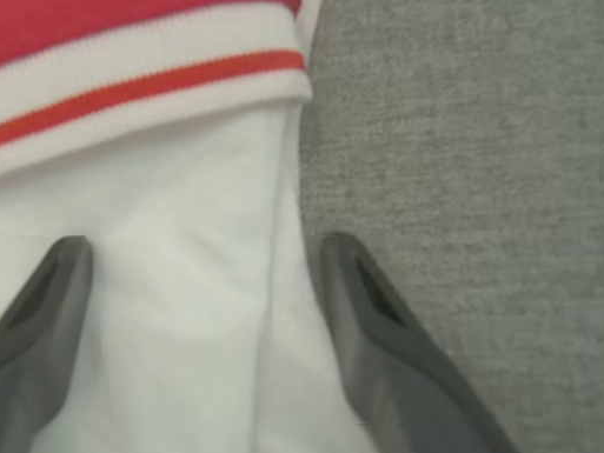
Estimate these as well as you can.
1. How far back from the lens is point 523,432?
[A] 52 mm [B] 17 mm [C] 91 mm [D] 29 mm
C
2. Which has the larger depth value, point 383,404 or point 12,184?
[A] point 383,404 [B] point 12,184
B
3. Give me the depth of point 450,410.
[A] 43 mm [B] 132 mm [C] 229 mm [D] 76 mm
D
4. What's the range from the camera to point 550,353?
[A] 629 mm [B] 335 mm [C] 179 mm [D] 95 mm
D
5. What's the camera's distance to point 357,321?
[A] 186 mm [B] 86 mm
B
